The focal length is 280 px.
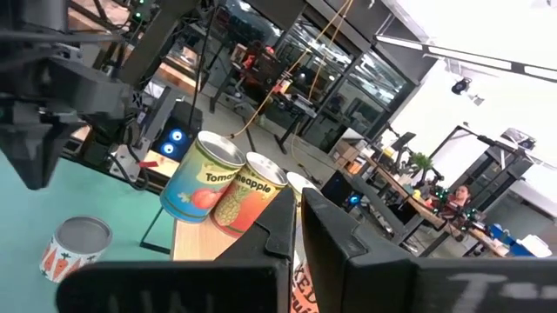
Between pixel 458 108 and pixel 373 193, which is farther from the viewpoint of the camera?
pixel 458 108

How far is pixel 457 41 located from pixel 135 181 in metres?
4.375

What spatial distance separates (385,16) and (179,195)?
4750mm

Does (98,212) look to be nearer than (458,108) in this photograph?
Yes

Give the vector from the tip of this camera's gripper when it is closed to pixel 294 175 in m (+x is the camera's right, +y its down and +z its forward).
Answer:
(0.017, 0.015, 0.327)

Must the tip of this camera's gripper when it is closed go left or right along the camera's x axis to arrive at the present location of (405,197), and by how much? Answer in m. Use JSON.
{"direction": "right", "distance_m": 1.331}

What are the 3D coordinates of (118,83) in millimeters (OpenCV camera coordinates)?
(-156, -69, 277)

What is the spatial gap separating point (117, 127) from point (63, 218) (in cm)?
16.7

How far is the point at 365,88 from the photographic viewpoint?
4648 millimetres

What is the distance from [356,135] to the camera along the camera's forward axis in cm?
491.4

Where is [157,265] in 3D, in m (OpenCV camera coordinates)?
(-0.015, 0.014, 0.035)

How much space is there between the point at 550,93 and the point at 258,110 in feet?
12.304

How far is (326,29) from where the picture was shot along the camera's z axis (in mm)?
4220

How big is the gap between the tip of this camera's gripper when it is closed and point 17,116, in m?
0.278

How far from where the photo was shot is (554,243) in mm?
3501

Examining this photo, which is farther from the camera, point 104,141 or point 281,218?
point 104,141

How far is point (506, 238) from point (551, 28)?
256.3 cm

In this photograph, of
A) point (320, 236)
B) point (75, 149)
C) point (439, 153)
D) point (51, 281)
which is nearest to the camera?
point (320, 236)

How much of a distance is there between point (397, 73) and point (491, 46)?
1.323 meters

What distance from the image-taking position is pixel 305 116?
440.1 centimetres

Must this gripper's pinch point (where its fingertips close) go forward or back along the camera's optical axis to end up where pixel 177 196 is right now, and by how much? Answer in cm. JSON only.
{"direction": "forward", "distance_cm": 22.7}

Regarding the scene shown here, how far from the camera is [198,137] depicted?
13.14 inches

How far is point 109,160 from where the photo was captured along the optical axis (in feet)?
1.752

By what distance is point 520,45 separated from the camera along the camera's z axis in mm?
3158

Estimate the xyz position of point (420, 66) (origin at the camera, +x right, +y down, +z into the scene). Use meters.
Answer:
(2.318, -1.394, 4.508)

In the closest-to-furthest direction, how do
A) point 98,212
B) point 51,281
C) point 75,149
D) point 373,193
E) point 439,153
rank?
point 51,281, point 98,212, point 75,149, point 373,193, point 439,153

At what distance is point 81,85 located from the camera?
249 mm
